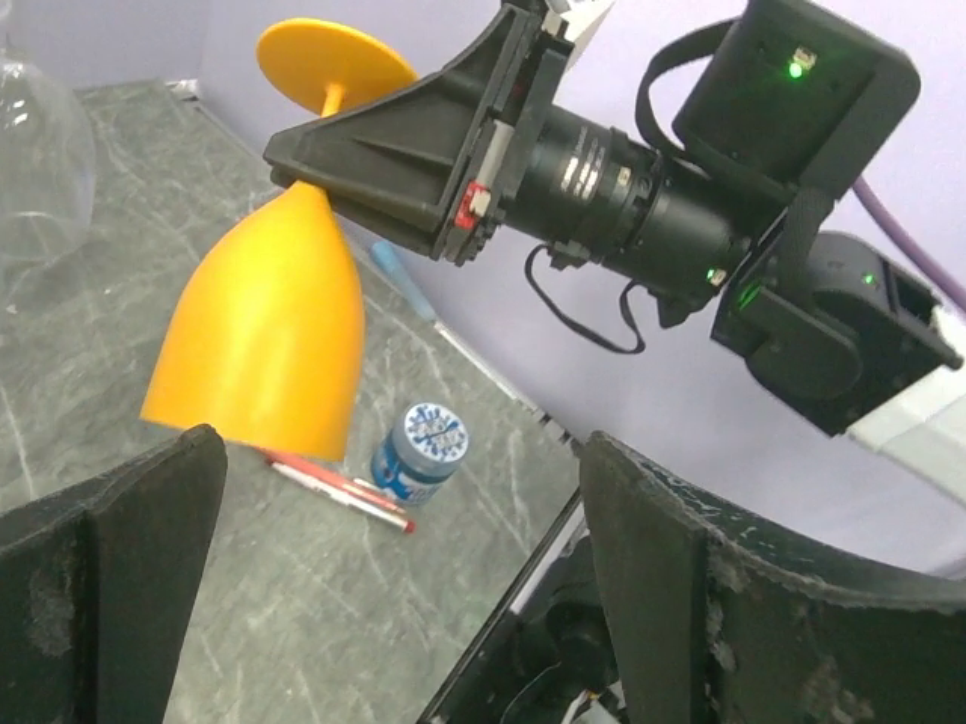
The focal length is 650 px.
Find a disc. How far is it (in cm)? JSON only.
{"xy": [314, 53], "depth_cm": 26.8}
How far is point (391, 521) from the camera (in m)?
0.543
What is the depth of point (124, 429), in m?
0.500
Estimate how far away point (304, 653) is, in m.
0.453
